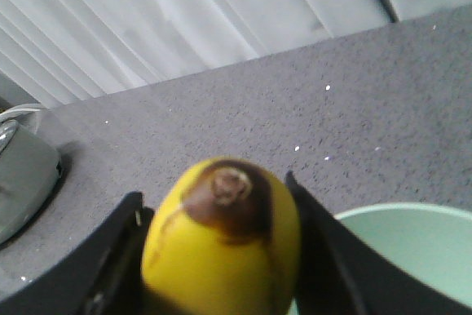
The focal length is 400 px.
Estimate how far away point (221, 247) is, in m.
0.072
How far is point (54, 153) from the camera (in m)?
0.870
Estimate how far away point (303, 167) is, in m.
0.444
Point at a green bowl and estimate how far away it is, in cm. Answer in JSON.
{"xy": [424, 237], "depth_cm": 23.4}
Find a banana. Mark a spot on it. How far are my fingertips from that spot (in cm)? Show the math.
Where the fingertips would meet: at (219, 219), depth ≈ 11.7 cm
Banana: at (221, 254), depth ≈ 7.2 cm
Forward = object depth - fingertip depth = 7.2 - 11.7 = -4.5 cm
Right of the fingertips ≈ -0.1 cm
Down from the fingertips ≈ -0.6 cm
Distance = √(forward² + right² + down²) = √((-4.5)² + (-0.1)² + (-0.6)²) = 4.5 cm
